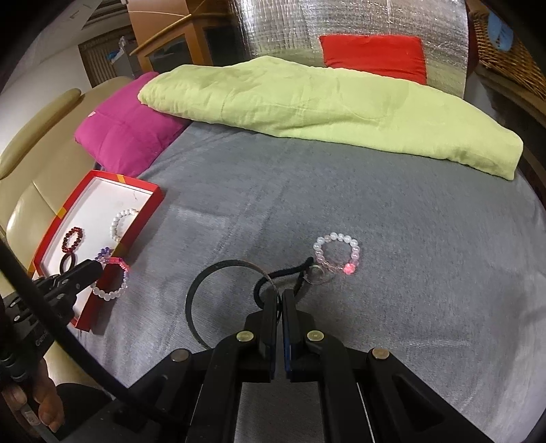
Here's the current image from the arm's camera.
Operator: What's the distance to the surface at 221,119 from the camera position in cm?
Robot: ~36.1cm
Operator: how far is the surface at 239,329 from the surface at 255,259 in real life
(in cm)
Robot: ~7.5cm
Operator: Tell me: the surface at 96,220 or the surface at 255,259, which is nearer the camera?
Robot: the surface at 255,259
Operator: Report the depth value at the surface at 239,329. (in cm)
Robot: ~17.8cm
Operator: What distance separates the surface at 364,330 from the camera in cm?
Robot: ~15.6cm
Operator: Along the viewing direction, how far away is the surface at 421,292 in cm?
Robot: ~16.1cm
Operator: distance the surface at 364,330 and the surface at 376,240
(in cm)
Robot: ~9.6cm
